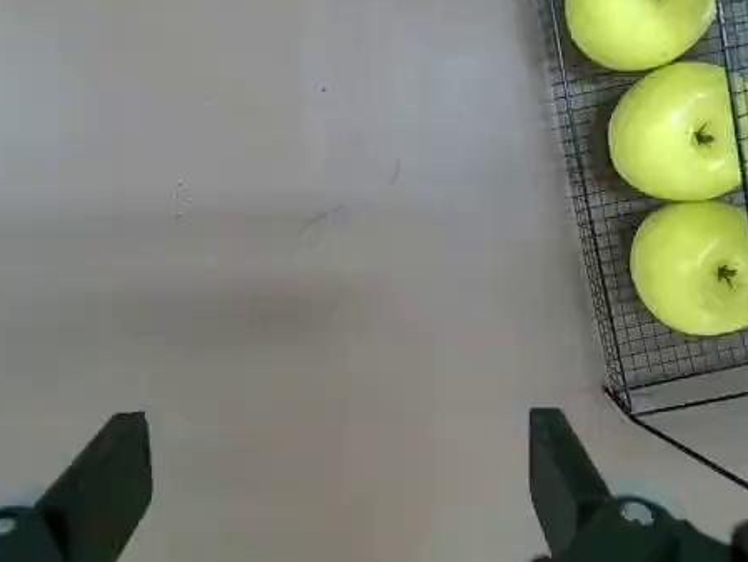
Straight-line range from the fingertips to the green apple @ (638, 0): 41.4 centimeters.
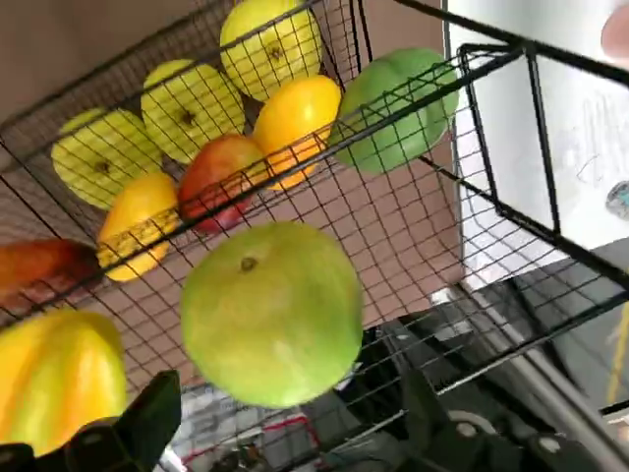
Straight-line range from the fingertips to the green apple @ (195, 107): 32.6 centimeters.
